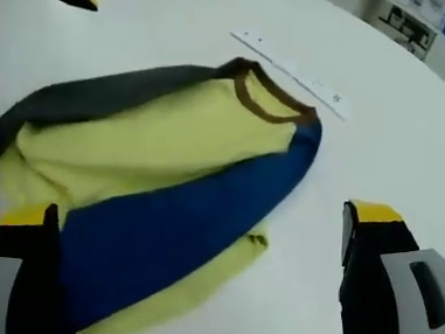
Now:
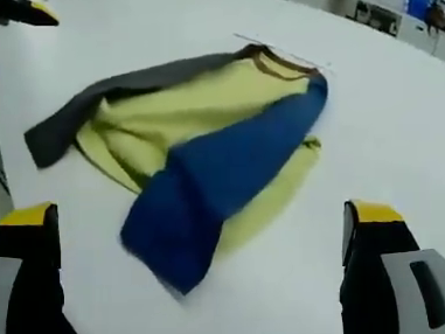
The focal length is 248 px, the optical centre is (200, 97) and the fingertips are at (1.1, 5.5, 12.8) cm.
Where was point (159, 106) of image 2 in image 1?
[82, 145]
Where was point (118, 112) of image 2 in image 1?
[35, 146]
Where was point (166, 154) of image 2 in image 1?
[66, 215]
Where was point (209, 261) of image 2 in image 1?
out of view
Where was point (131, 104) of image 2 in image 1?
[54, 136]
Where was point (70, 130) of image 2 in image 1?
out of view
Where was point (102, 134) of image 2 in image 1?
[22, 167]
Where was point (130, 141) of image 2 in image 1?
[40, 186]
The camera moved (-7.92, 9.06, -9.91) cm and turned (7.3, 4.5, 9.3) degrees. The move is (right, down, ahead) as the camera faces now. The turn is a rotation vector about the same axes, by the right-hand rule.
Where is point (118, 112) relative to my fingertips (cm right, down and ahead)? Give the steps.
In image 1: (35, 146)
Lens distortion: too large to triangulate
Depth ≈ 29.4 cm
Right of the camera ≈ -10.1 cm
Down from the camera ≈ 1.8 cm
From the fingertips = (right, down, depth) - fingertips = (-10.1, 1.8, 29.4) - (1.1, 5.5, 12.8) = (-11.2, -3.7, 16.6) cm
Would the fingertips close on that exact spot? no
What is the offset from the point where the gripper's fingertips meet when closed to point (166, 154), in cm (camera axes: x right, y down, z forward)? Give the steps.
In image 1: (66, 215)
Lens distortion: too large to triangulate
Depth ≈ 26.6 cm
Right of the camera ≈ -3.7 cm
Down from the camera ≈ 6.3 cm
From the fingertips = (right, down, depth) - fingertips = (-3.7, 6.3, 26.6) - (1.1, 5.5, 12.8) = (-4.8, 0.8, 13.8) cm
Would the fingertips close on that exact spot? no
